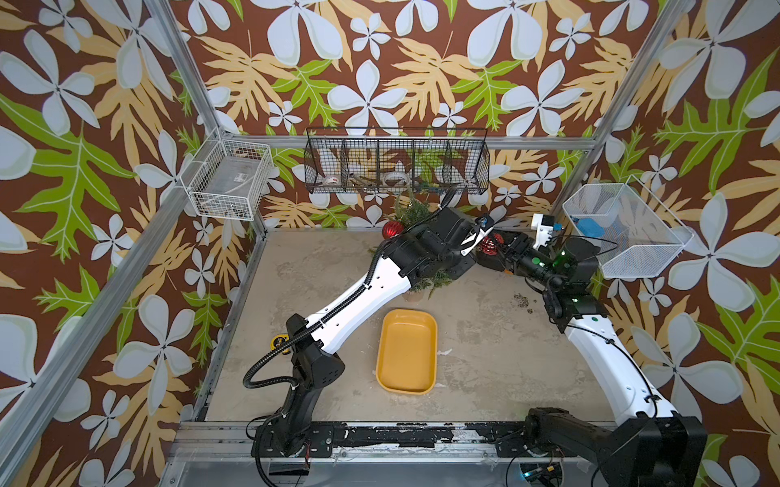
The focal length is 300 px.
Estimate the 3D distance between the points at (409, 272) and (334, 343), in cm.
16.6
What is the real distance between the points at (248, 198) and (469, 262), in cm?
57.6
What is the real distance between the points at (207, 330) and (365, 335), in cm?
47.7
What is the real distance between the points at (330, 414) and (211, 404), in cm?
33.3
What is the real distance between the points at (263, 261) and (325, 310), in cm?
74.8
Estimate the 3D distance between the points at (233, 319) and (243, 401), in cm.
30.8
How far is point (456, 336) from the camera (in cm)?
94.3
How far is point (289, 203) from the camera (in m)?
1.168
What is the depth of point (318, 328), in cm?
46.9
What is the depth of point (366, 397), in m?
0.828
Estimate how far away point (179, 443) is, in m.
0.774
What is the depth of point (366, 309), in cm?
48.2
